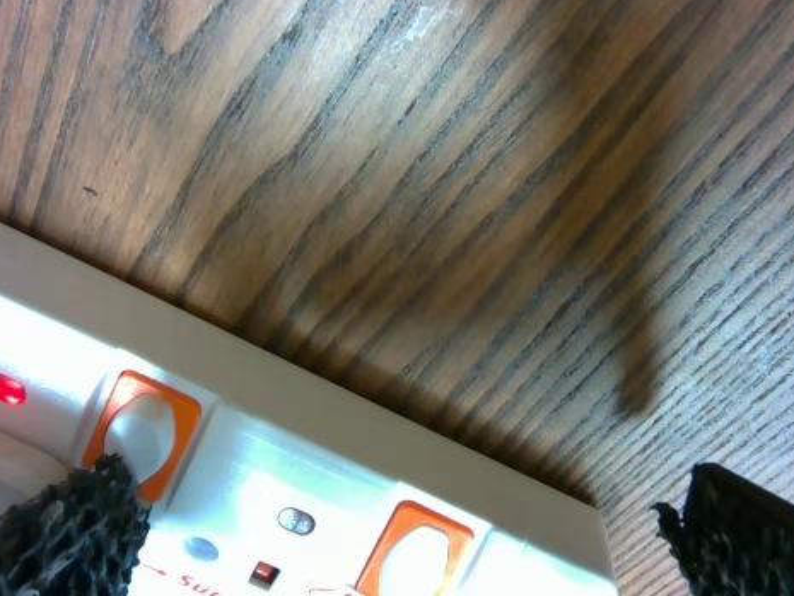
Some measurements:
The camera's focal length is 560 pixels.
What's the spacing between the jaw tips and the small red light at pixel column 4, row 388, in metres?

0.07 metres

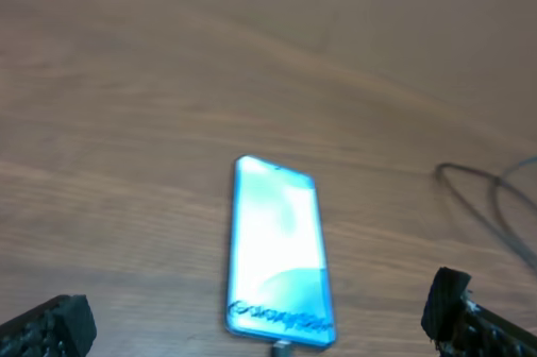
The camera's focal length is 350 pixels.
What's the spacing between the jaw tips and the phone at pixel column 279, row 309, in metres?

0.13 metres

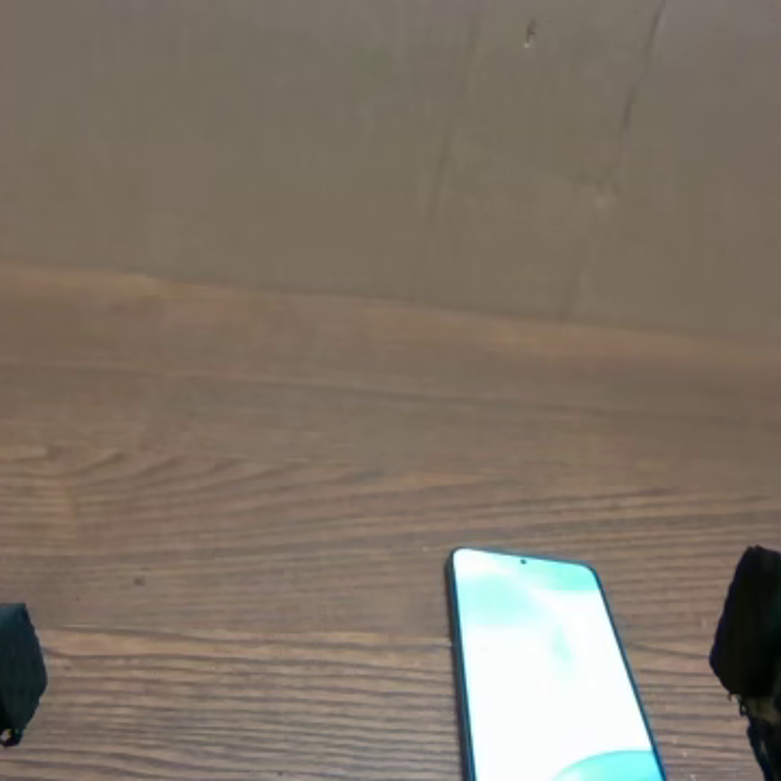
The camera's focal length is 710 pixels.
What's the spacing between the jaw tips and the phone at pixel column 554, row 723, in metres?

0.22 metres

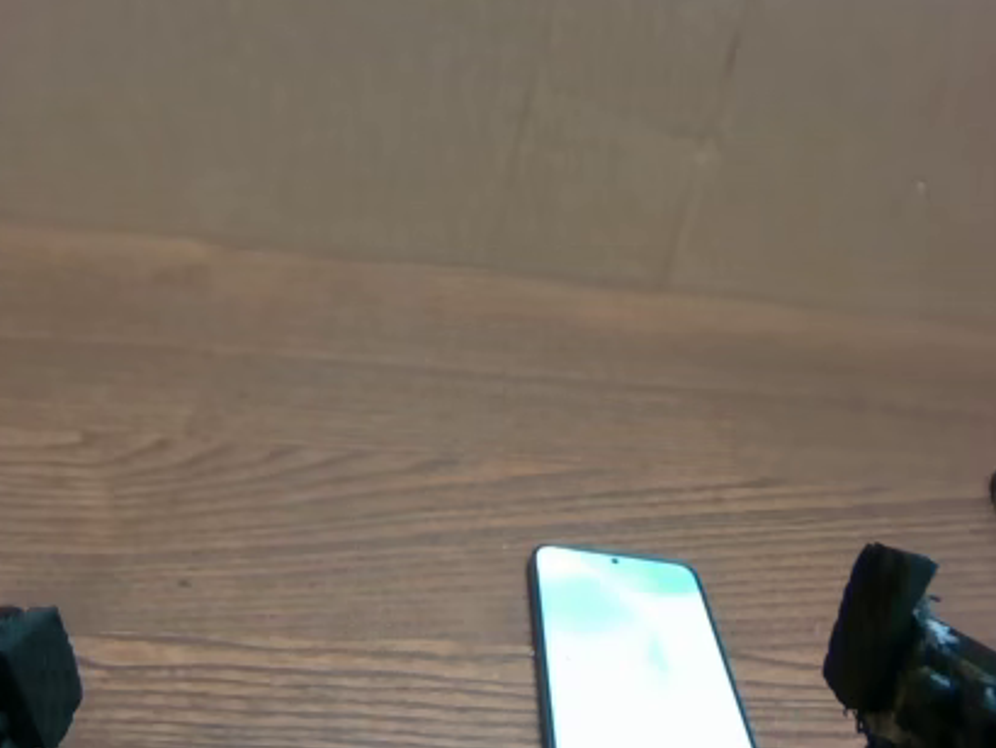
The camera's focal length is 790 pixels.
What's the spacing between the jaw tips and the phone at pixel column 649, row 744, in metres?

0.22 metres

